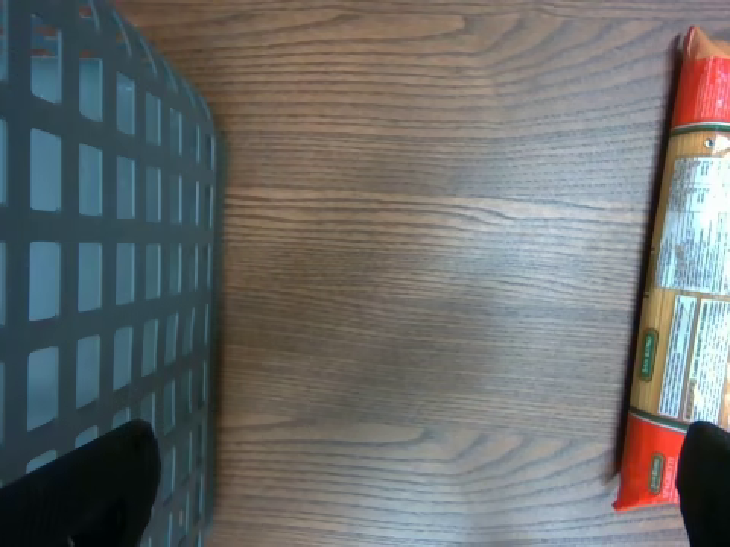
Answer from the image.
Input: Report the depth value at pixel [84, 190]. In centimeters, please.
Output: Somewhere near 19.4 cm.
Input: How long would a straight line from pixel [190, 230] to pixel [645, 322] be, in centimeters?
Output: Straight line: 28.8 cm.
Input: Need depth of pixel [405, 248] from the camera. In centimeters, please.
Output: 34.1 cm or so.
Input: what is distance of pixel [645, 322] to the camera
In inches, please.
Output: That's 11.9 in.
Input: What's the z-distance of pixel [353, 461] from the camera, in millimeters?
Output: 354 mm.
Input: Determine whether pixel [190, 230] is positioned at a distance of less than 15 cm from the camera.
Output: Nope.
